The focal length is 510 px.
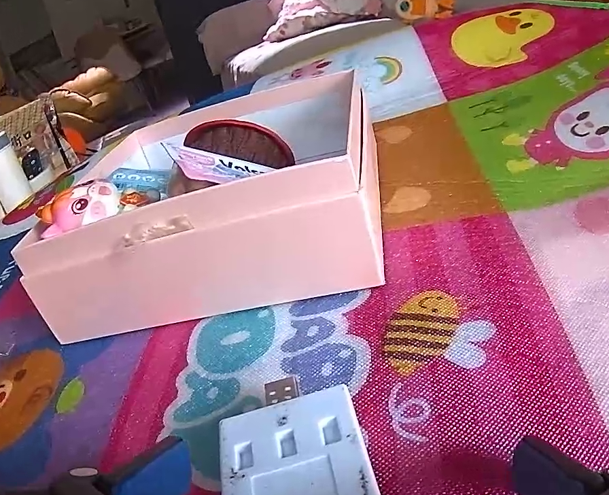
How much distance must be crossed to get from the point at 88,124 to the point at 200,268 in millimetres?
2128

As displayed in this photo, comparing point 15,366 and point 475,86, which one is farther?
point 475,86

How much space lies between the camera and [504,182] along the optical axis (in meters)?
0.297

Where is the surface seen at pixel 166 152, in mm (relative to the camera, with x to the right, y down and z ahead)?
(-115, -81, 408)

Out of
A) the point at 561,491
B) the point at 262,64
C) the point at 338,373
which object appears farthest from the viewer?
the point at 262,64

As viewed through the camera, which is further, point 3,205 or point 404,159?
point 3,205

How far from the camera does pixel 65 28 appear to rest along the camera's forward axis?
4.977 metres

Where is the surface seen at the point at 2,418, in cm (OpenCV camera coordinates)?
(-17.6, 9.0, 24.1)

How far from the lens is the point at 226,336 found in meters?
0.243

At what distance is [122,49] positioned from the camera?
3560 millimetres

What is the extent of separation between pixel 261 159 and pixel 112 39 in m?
3.923

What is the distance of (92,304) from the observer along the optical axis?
0.262 meters

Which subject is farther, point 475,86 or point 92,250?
point 475,86

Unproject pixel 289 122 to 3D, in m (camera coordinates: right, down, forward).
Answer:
(-0.013, -0.100, 0.395)

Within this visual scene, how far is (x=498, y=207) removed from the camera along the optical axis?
0.901 feet

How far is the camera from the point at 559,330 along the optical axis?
18.2 centimetres

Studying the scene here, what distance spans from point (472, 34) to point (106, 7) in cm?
572.9

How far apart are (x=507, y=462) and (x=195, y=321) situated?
0.174 meters

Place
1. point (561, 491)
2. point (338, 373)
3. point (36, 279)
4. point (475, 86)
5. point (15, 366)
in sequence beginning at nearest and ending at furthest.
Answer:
1. point (561, 491)
2. point (338, 373)
3. point (36, 279)
4. point (15, 366)
5. point (475, 86)

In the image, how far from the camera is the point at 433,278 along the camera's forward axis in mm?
236

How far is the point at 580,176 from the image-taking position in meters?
0.270

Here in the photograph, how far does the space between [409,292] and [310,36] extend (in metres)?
1.645

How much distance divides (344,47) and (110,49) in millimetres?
3578
